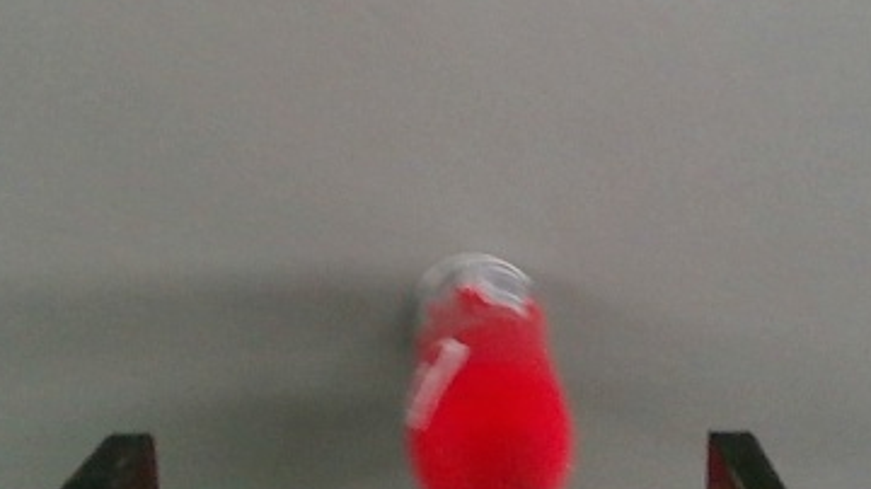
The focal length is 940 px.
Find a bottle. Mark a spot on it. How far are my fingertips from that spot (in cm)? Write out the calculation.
Where the fingertips would meet: pixel (421, 450), depth ≈ 15.5 cm
Bottle: pixel (487, 424), depth ≈ 25.9 cm
Forward = object depth - fingertip depth = 25.9 - 15.5 = 10.4 cm
Right of the fingertips ≈ 1.2 cm
Down from the fingertips ≈ 2.9 cm
Straight-line distance = √(forward² + right² + down²) = √(10.4² + 1.2² + 2.9²) = 10.9 cm
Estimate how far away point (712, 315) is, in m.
0.405
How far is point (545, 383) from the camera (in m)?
0.286
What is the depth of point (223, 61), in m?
0.375
